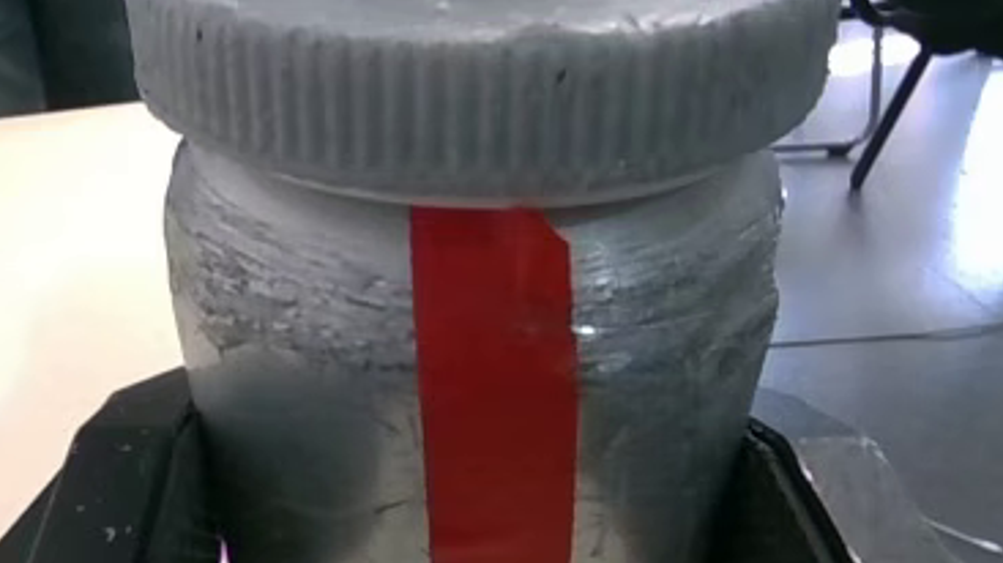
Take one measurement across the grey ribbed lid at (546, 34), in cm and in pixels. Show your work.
True size ≈ 4.3 cm
Edge pixels: (135, 34), (832, 34)
Size in the image = 832 − 135 = 697 px
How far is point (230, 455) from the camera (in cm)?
7.9
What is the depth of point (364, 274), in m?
0.064
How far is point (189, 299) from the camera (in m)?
0.075
